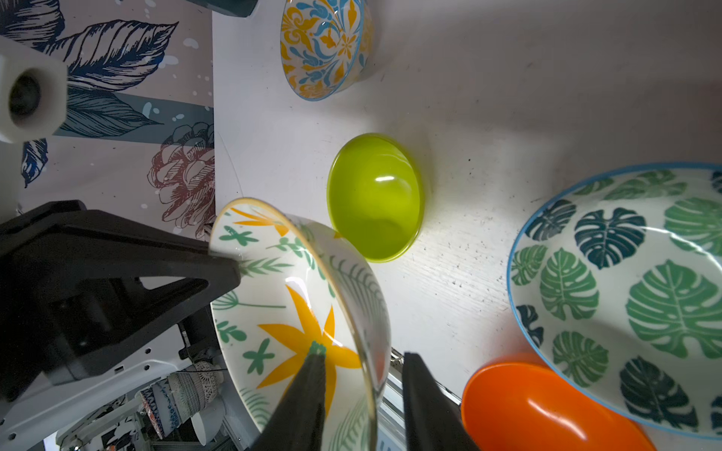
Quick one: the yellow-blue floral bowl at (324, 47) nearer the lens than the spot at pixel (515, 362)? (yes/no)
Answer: No
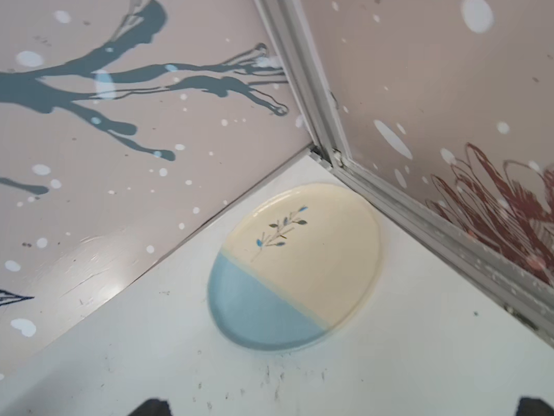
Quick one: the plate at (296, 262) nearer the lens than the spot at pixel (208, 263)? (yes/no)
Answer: Yes
